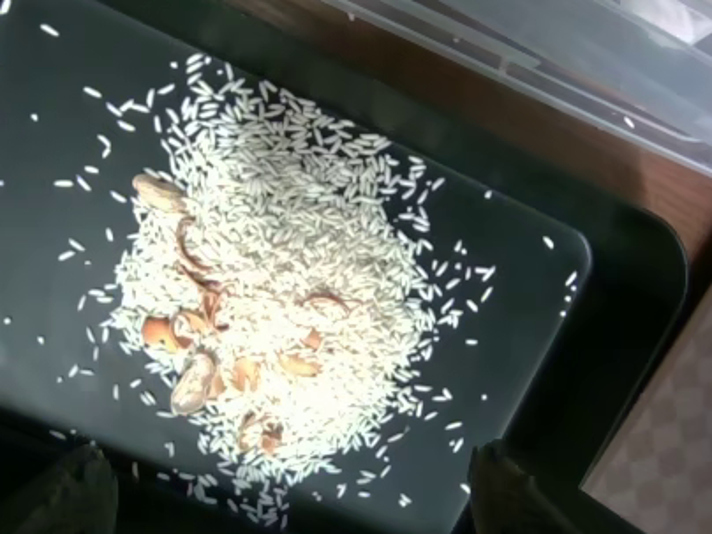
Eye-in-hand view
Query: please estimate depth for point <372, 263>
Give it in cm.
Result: It's about 22.5 centimeters away.
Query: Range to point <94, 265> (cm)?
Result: Somewhere near 20.6 centimeters.
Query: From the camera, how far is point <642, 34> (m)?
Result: Around 0.204 meters.
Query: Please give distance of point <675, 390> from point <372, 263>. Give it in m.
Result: Somewhere around 0.146 meters.
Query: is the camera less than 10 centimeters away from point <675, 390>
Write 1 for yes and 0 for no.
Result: 0
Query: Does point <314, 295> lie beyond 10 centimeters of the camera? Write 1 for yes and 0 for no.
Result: 1
